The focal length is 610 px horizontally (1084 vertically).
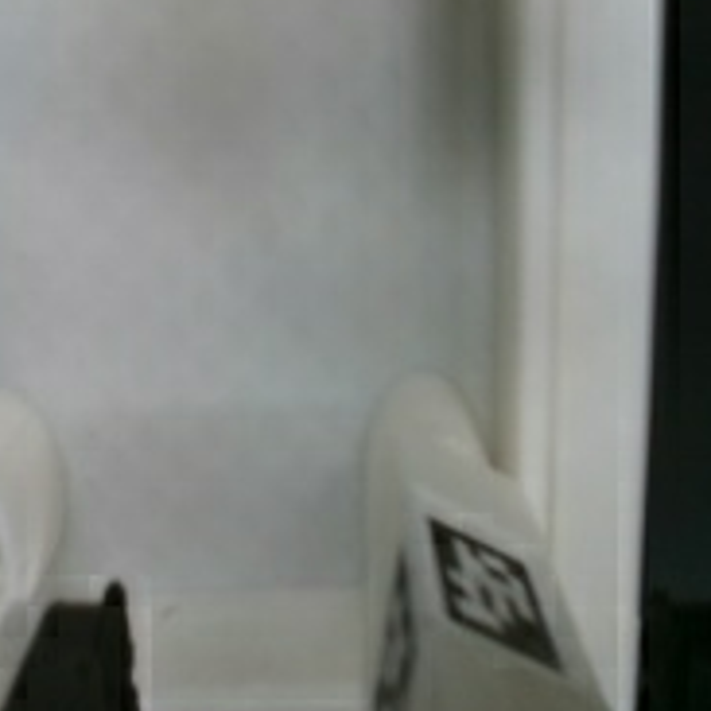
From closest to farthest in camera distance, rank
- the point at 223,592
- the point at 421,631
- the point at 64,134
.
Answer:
the point at 421,631 < the point at 64,134 < the point at 223,592

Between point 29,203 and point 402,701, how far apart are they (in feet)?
0.384

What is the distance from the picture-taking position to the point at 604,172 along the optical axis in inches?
5.22

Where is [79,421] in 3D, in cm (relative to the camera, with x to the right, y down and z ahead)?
(-7.5, 1.0, 16.6)

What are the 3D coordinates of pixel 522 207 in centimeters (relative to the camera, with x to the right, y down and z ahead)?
(3.7, -1.8, 13.5)

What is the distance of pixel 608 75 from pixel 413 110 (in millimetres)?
45

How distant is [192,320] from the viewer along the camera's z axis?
16.2cm

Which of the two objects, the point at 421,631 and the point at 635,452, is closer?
the point at 421,631

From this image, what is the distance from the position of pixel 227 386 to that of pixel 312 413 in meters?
0.023

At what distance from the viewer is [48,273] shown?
6.24 inches

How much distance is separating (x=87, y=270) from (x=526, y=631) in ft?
0.388

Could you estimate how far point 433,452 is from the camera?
0.460 ft

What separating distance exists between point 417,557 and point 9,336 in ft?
0.380

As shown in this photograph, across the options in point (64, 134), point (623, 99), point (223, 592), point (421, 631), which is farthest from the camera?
point (223, 592)

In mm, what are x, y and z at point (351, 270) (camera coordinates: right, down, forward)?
(-1, -13, 160)

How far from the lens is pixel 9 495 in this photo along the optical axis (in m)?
0.148

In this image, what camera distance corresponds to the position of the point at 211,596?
0.174m

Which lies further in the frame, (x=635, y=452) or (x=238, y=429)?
(x=238, y=429)

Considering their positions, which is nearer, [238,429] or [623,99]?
[623,99]

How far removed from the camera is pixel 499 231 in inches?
6.23

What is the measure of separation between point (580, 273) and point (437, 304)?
0.126ft

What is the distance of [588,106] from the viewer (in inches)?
5.12

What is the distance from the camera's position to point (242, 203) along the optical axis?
0.157m
